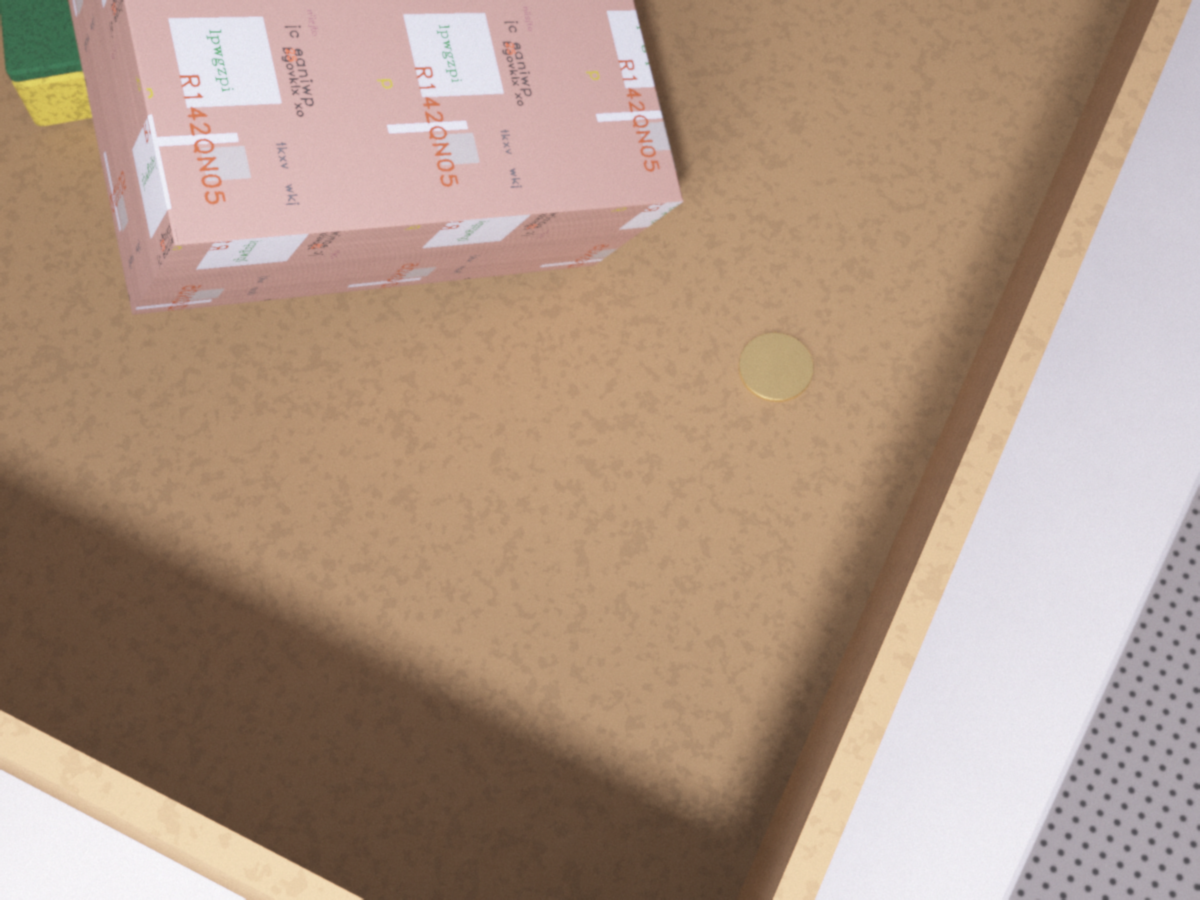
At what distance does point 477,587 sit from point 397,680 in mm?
38

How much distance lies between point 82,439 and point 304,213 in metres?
0.14

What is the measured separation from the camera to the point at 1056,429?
506 millimetres

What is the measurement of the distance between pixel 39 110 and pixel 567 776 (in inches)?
11.48

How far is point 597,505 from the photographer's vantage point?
490 millimetres

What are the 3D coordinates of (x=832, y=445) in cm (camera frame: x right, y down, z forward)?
(7.5, -0.1, 49.9)

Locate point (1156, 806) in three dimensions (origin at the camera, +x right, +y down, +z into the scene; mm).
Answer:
(461, 295, 1281)

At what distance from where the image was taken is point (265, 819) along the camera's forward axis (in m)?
0.45

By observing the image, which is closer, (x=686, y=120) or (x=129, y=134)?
(x=129, y=134)

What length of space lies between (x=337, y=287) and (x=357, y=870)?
17.4cm

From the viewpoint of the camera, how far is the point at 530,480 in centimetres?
49.3

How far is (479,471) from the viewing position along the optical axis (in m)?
0.49

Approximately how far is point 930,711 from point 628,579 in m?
0.10

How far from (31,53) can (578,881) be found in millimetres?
323

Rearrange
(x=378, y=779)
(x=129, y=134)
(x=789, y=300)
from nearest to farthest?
(x=129, y=134) → (x=378, y=779) → (x=789, y=300)

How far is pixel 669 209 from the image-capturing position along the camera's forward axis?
1.558ft

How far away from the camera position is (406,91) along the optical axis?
0.43 meters

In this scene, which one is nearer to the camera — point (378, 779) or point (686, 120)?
point (378, 779)

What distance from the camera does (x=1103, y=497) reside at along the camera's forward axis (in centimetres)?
49.6

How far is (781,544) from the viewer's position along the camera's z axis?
486 mm

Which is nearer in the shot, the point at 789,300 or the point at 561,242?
the point at 561,242

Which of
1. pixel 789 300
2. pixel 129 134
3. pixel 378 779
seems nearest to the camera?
pixel 129 134

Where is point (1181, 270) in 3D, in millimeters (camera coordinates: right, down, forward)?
(199, -61, 529)
